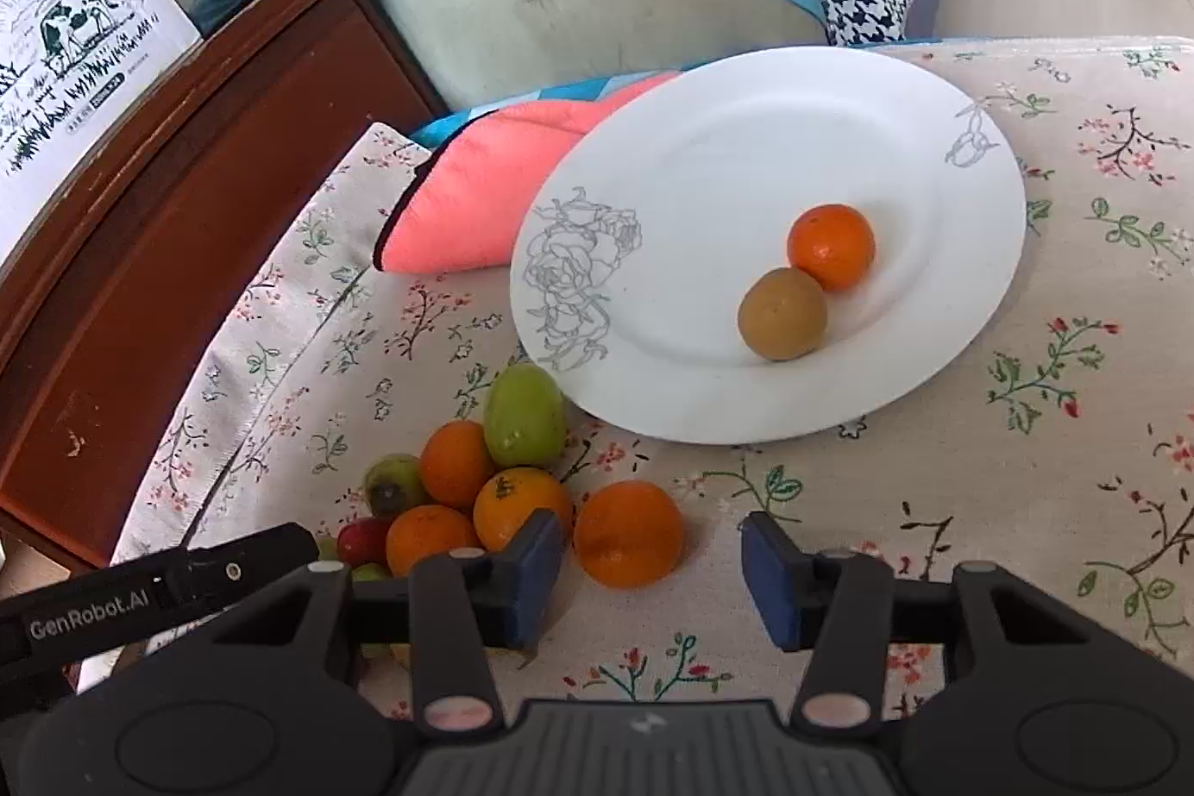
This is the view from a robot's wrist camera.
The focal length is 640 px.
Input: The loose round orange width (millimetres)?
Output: I'd say 32 mm.
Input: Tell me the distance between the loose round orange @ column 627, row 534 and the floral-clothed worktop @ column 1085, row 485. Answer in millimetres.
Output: My estimate is 131 mm.
